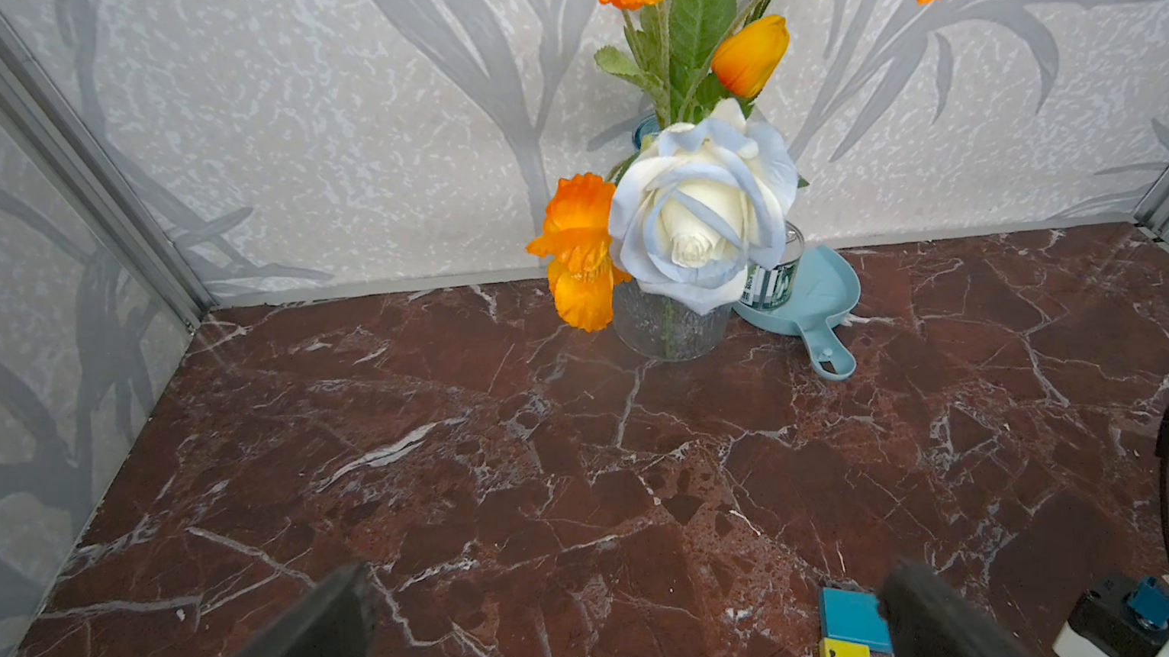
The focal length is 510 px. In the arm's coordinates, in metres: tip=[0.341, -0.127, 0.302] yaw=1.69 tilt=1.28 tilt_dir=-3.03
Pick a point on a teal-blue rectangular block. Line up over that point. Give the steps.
Teal-blue rectangular block: pixel (853, 621)
Going straight down, the gripper lands: below the image
Error right in the image: about 0.154 m
Error up in the image: about 0.074 m
Image right, in the arm's axes = (cos(yaw), sin(yaw)) = (cos(1.69), sin(1.69)) = (-0.119, 0.993)
Image up, in the arm's axes = (-sin(yaw), cos(yaw)) = (-0.993, -0.119)
Move = error right * image right + error up * image up = 0.154 * (-0.119, 0.993) + 0.074 * (-0.993, -0.119) = (-0.092, 0.144) m
Goal = tip + move = (0.341, -0.127) + (-0.092, 0.144) = (0.249, 0.017) m
Distance to move = sqrt((-0.092)^2 + 0.144^2) = 0.171 m
Already lined up (within 0.02 m)? 0.171 >= 0.02, so no
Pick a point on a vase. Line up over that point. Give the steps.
Vase: pixel (674, 335)
Going straight down, the gripper lands: below the image
Error right in the image: about 0.048 m
Error up in the image: about 0.298 m
Image right, in the arm's axes = (cos(yaw), sin(yaw)) = (cos(1.69), sin(1.69)) = (-0.119, 0.993)
Image up, in the arm's axes = (-sin(yaw), cos(yaw)) = (-0.993, -0.119)
Move = error right * image right + error up * image up = 0.048 * (-0.119, 0.993) + 0.298 * (-0.993, -0.119) = (-0.302, 0.012) m
Goal = tip + move = (0.341, -0.127) + (-0.302, 0.012) = (0.039, -0.115) m
Distance to move = sqrt((-0.302)^2 + 0.012^2) = 0.302 m
Already lined up (within 0.02 m)? 0.302 >= 0.02, so no
